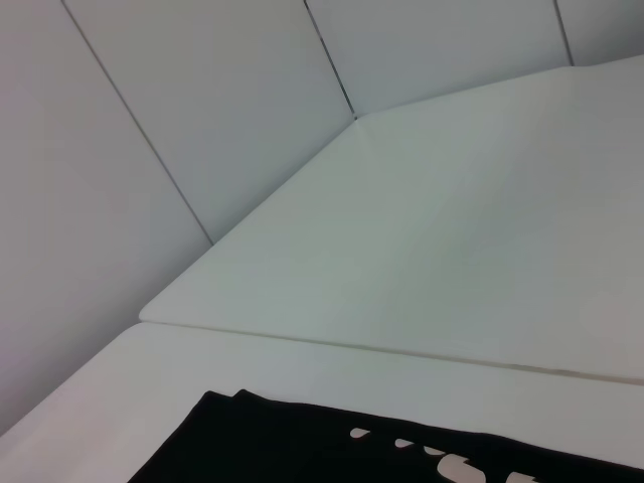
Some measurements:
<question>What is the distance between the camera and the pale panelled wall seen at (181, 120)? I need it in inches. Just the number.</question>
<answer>36.2</answer>
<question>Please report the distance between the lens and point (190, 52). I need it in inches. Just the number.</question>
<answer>36.3</answer>
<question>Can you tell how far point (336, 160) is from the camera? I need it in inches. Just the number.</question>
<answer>39.9</answer>
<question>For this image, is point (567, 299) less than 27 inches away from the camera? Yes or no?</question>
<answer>yes</answer>
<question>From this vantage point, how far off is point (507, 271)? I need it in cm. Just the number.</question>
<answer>53.4</answer>
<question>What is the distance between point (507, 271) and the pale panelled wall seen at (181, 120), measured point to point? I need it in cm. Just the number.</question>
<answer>57.9</answer>
